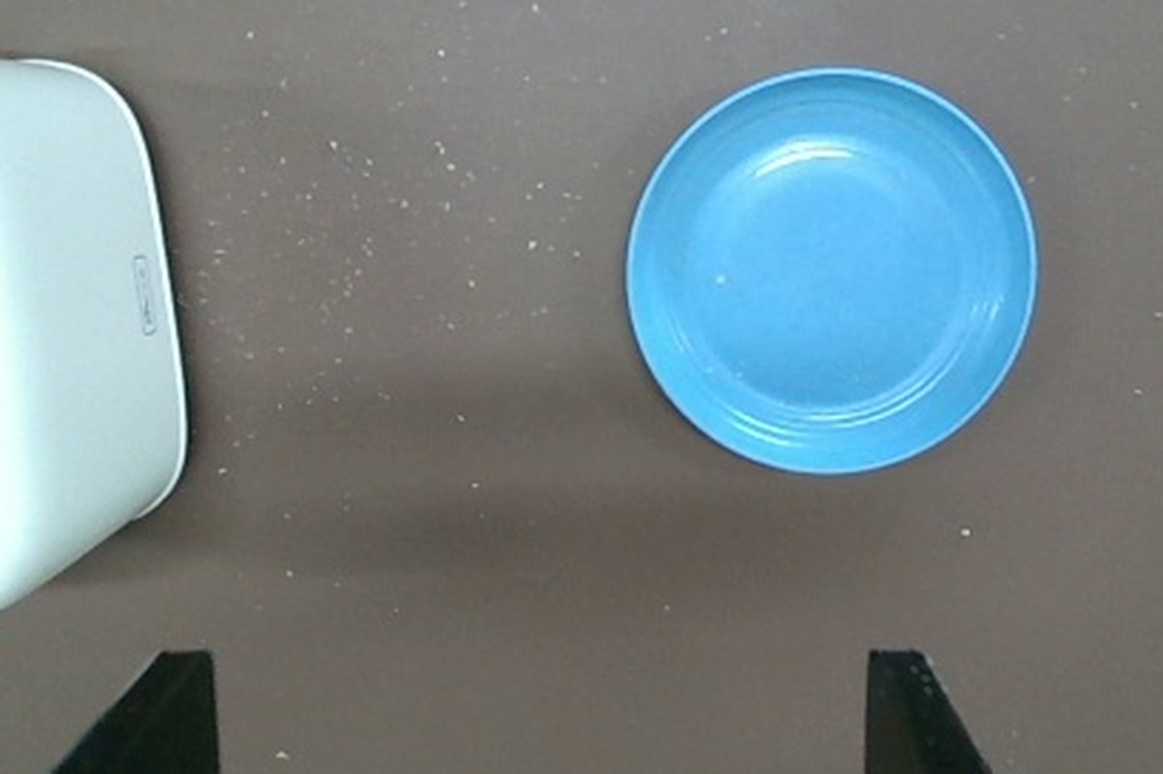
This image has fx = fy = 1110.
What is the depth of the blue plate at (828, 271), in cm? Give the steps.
True size: about 19.7 cm
Edges: (629, 271), (1036, 271)
Apparent size = 1036 - 629 = 407 px
Distance = focal length * true size / apparent size = 1110 * 19.7 / 407 = 53.7 cm
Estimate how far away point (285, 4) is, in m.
0.54
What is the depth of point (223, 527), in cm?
57.1
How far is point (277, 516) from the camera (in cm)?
57.0
